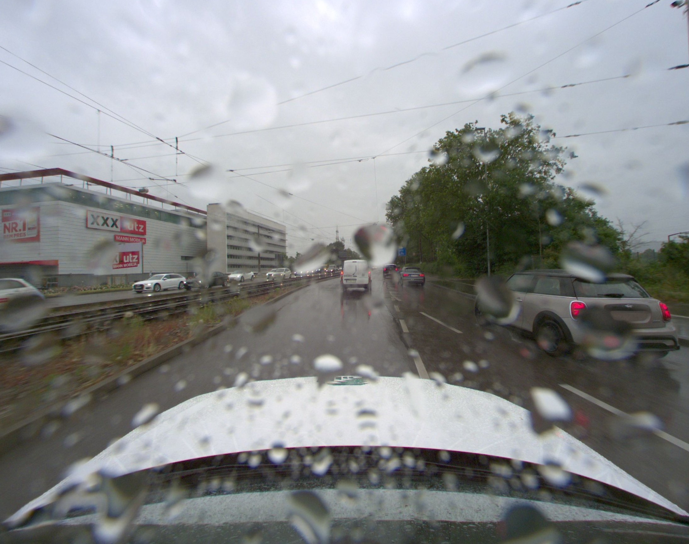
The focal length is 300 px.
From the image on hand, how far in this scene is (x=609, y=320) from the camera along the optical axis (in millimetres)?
4345

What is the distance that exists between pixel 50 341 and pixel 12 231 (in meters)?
95.9

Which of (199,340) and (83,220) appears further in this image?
(83,220)

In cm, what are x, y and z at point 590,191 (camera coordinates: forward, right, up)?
(2225, 1781, 577)

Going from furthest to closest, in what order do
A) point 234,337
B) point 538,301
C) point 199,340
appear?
point 234,337 > point 199,340 > point 538,301

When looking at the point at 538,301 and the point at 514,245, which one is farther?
the point at 514,245

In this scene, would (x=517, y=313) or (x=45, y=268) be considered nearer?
(x=517, y=313)

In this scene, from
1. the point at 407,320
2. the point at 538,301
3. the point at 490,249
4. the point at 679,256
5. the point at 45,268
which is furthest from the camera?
the point at 45,268

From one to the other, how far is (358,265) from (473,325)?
361 inches

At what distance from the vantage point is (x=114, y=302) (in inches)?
611

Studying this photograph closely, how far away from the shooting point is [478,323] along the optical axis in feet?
25.9

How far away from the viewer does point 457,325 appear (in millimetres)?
7682

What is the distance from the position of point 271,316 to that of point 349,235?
854cm

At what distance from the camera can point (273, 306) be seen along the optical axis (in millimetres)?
11356

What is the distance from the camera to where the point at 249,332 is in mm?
6874

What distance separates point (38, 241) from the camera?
6969cm

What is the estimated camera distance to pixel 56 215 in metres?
68.7

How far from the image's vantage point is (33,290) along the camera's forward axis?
13.2 m

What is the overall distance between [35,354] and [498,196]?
22.7m

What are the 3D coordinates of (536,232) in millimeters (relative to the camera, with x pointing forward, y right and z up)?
(22240, 13870, 2839)

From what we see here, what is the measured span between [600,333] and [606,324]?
0.16 metres

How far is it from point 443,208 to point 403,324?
23.3 metres

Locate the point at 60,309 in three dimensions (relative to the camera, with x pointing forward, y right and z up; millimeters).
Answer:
(13007, -12278, -1587)
